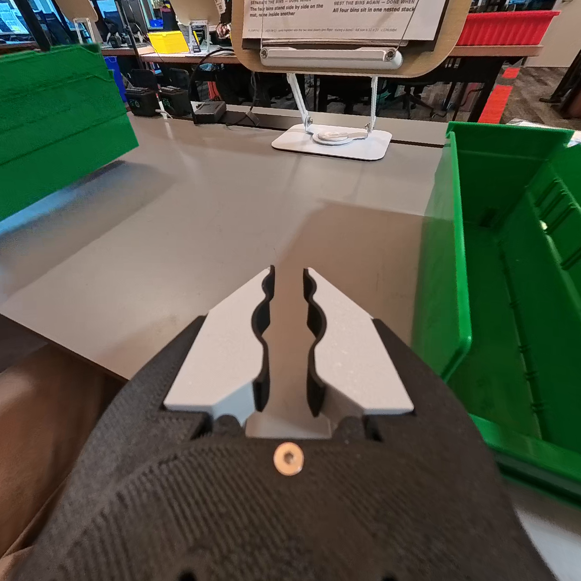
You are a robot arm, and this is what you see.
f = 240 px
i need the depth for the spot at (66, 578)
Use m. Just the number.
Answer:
0.036
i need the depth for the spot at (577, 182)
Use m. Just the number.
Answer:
0.195
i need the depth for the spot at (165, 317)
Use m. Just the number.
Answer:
0.223
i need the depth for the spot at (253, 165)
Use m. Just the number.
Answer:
0.444
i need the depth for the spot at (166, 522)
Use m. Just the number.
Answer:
0.042
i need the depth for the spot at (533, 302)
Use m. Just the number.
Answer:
0.198
